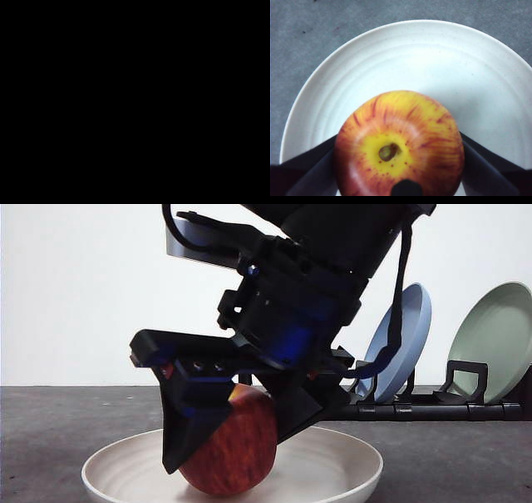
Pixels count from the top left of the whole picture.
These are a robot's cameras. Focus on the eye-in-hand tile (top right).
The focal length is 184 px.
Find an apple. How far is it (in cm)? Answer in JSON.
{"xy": [399, 143], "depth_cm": 8.3}
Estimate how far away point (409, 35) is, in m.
0.160
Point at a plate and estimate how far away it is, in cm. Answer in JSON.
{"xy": [433, 61], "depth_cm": 16.9}
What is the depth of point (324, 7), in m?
0.189
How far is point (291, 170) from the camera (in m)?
0.065
